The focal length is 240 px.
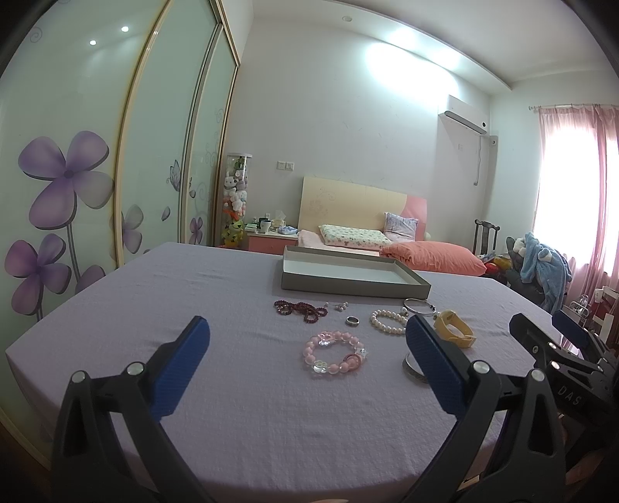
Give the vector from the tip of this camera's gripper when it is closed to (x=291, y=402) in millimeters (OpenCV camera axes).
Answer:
(-17, 112, 69)

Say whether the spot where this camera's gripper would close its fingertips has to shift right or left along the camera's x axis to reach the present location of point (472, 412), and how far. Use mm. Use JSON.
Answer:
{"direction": "right", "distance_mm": 47}

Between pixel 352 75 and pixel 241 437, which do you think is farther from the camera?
pixel 352 75

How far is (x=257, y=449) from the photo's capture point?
14.0cm

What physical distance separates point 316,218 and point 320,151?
28.12 inches

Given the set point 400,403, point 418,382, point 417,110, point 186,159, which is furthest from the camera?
point 417,110

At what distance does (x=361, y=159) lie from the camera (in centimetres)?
240.9

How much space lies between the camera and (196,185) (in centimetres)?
170.4

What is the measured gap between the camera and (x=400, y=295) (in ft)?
1.560

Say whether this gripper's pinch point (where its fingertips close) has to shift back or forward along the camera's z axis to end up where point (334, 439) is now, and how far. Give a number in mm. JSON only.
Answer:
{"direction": "forward", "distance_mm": 30}

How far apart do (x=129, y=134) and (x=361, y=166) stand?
87.64 inches

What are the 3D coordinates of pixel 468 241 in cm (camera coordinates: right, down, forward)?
(226.5, -16.0, 281.8)

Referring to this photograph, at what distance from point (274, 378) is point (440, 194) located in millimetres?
3048

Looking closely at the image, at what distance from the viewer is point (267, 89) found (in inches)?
82.38

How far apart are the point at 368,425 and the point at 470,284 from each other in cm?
65.3

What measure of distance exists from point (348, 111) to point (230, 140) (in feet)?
4.287

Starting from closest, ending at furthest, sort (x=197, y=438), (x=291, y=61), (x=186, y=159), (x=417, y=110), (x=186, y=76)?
(x=197, y=438), (x=186, y=76), (x=186, y=159), (x=291, y=61), (x=417, y=110)

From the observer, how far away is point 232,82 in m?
1.963

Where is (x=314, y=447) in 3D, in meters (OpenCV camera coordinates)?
(0.005, 0.163, 0.150)

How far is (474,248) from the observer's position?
237.5cm

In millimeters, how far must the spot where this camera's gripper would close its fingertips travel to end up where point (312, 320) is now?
234

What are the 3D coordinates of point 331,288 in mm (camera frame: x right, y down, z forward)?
(45, 68, 459)

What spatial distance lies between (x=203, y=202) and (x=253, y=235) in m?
0.561

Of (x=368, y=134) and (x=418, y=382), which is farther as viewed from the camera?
(x=368, y=134)

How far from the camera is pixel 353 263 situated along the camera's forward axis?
2.159ft

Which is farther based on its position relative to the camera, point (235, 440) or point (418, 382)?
point (418, 382)

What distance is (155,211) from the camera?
114.4 centimetres
